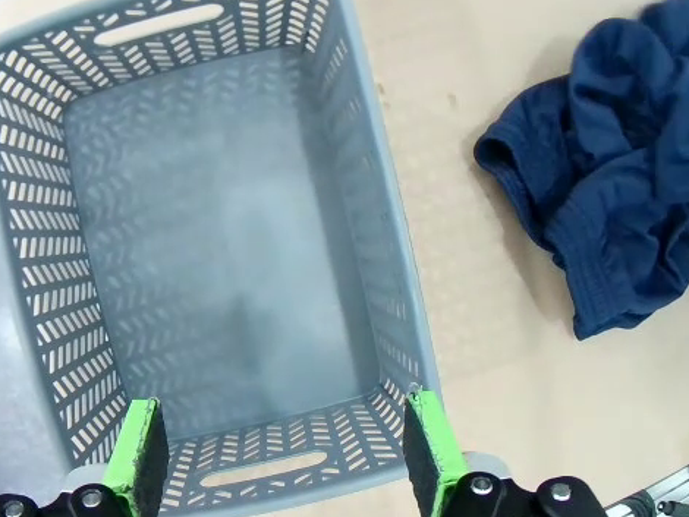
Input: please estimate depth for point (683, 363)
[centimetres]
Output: It's about 45.1 centimetres away.
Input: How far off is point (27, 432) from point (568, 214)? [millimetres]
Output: I get 1400 millimetres.
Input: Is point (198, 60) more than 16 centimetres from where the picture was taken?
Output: Yes.
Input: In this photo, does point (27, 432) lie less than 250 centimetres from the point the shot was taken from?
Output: Yes.
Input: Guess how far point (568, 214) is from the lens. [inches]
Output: I'd estimate 14.1 inches.
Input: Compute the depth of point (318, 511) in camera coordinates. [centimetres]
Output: Its depth is about 41.1 centimetres.
